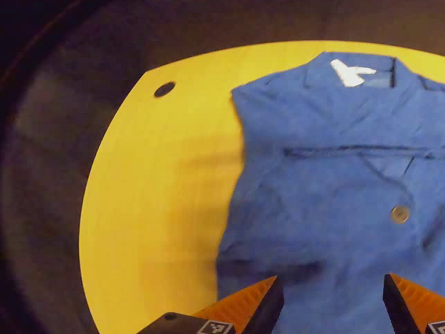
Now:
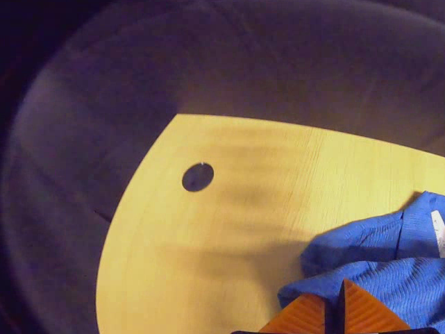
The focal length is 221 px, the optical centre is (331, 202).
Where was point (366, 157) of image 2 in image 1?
[275, 59]
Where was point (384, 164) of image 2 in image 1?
[292, 59]
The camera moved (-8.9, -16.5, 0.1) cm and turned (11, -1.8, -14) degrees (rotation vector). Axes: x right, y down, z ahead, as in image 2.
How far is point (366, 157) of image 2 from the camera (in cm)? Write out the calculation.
Match in image 1: (275, 59)
Lens distortion: too large to triangulate
Depth ≈ 38.5 cm
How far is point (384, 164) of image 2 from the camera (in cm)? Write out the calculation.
Match in image 1: (292, 59)
Lens distortion: too large to triangulate
Depth ≈ 38.4 cm
